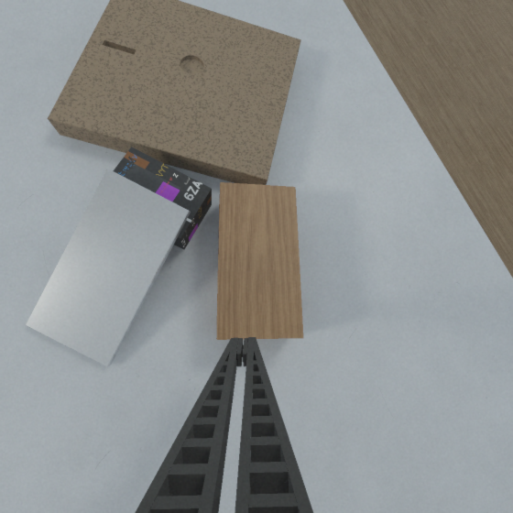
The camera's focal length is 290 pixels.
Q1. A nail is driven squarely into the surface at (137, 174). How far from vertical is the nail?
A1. 0°

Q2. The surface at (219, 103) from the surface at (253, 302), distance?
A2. 16.4 centimeters

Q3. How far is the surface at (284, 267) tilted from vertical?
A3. 90°

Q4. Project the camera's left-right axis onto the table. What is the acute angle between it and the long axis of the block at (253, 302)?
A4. 89°

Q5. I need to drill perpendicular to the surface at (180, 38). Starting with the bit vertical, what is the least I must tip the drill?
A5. 0°

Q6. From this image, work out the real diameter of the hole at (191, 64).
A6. 1.9 centimeters

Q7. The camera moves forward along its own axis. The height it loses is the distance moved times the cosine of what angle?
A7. 17°

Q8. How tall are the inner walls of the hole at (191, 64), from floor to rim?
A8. 0.3 centimeters

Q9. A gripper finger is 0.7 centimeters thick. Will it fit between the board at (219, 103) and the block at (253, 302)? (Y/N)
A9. Y

